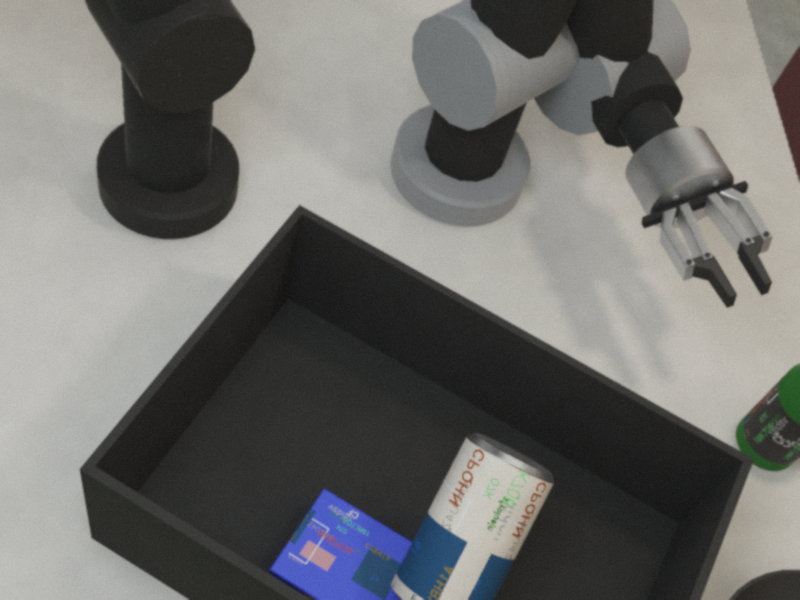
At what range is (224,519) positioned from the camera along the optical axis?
788 millimetres

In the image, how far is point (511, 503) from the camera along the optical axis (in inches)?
27.37

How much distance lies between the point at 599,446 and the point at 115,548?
369 mm

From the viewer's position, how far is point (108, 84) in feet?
3.284

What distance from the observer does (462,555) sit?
695mm

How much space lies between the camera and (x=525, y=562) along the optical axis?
0.811m

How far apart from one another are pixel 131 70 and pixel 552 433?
0.421 metres

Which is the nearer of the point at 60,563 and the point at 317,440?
the point at 60,563

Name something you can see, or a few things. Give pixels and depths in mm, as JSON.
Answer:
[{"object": "box", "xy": [341, 554], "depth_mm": 759}]

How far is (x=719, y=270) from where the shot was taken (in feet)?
2.655

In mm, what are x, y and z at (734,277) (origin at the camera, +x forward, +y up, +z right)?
(1006, 21, 315)

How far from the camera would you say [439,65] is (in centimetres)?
86.6

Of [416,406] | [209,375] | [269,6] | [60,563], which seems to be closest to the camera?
[60,563]

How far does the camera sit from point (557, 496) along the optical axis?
2.774 ft

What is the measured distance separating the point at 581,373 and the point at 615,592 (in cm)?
17.5

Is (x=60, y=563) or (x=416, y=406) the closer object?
(x=60, y=563)

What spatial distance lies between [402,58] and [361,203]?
0.197 metres

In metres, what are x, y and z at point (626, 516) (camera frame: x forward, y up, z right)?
(0.847, -0.171, 0.179)
